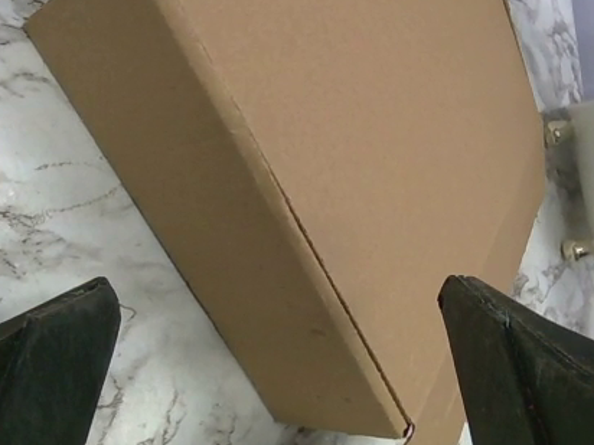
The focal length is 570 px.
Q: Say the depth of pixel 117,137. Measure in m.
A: 0.184 m.
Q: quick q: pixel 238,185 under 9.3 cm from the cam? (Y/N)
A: N.
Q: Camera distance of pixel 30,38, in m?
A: 0.178 m.
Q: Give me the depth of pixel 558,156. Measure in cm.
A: 61.5 cm.
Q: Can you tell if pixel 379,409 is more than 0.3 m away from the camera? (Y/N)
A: N.
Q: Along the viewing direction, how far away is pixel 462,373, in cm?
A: 13.6 cm.
